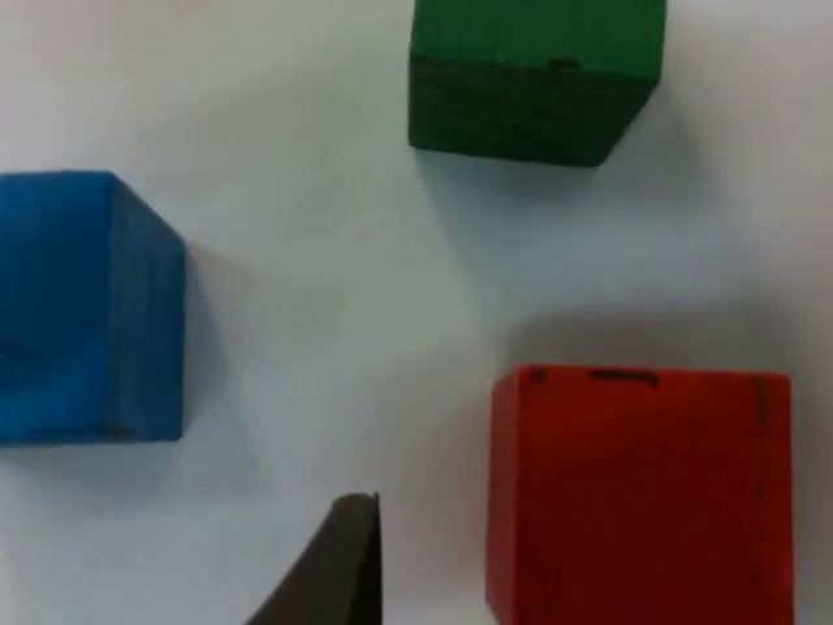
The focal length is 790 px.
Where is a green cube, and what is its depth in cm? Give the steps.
Position in the image: (534, 74)
Edge pixels: (409, 83), (656, 83)
Apparent size = 656 - 409 = 247 px
Actual size ≈ 4.9 cm
Depth = focal length * actual size / apparent size = 790 * 4.9 / 247 = 15.7 cm
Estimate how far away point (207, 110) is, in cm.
19.7
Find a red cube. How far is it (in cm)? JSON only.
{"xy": [641, 494], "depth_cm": 13.6}
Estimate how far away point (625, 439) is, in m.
0.14
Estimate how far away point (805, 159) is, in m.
0.20
